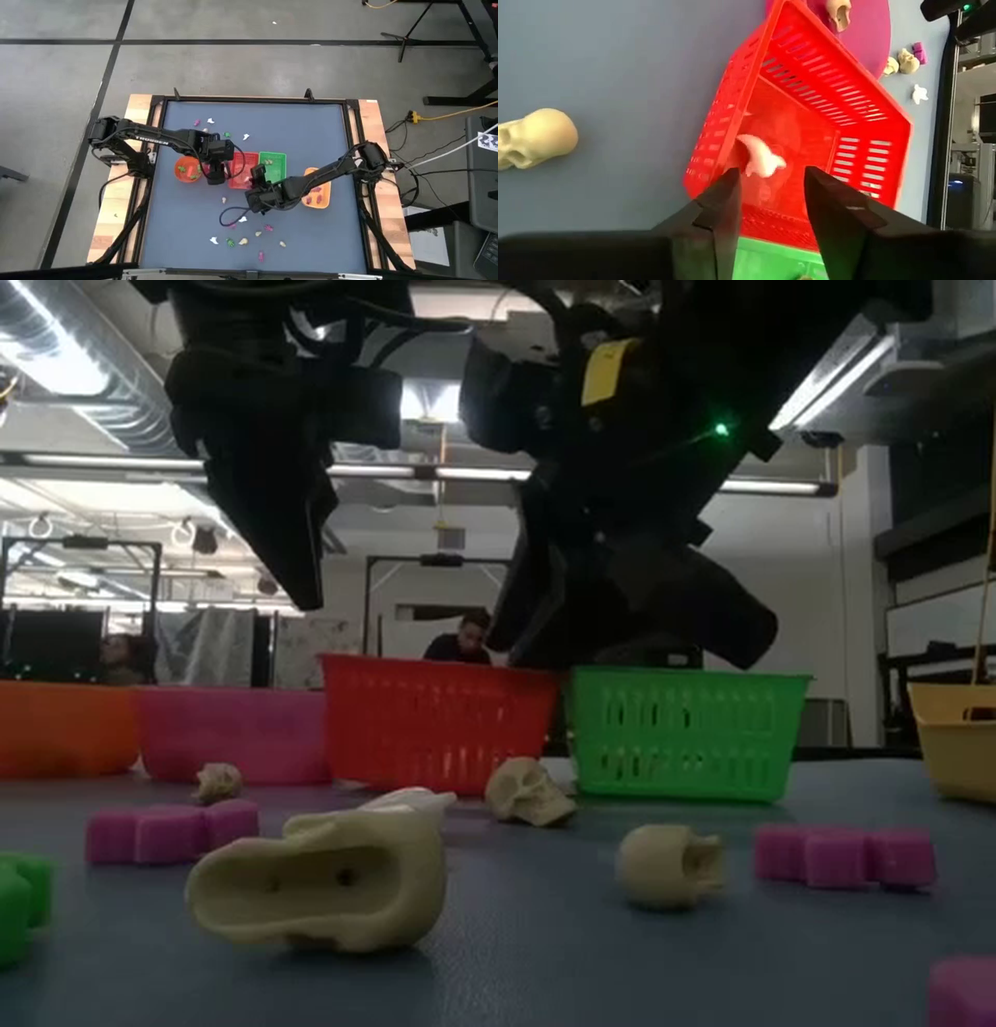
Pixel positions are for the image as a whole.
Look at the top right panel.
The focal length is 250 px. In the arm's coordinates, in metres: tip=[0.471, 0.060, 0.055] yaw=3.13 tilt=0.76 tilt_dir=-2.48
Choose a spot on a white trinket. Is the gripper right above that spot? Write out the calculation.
White trinket: pixel (759, 158)
Where the gripper would land: (707, 175)
Offset right in the picture ~ 0.029 m
Offset up in the picture ~ 0.010 m
Picture right, in the arm's axes = (cos(yaw), sin(yaw)) = (cos(3.13), sin(3.13)) = (-1.000, 0.012)
Picture up, in the arm's axes = (-sin(yaw), cos(yaw)) = (-0.012, -1.000)
Move = offset right * picture right + offset up * picture up = 0.029 * (-1.000, 0.012) + 0.010 * (-0.012, -1.000) = (-0.029, -0.010) m
Target = tip + move = (0.471, 0.060) + (-0.029, -0.010) = (0.442, 0.050) m
Distance to move = sqrt((-0.029)**2 + (-0.010)**2) = 0.031 m
Lined up (within 0.02 m)? 0.031 >= 0.02, so no
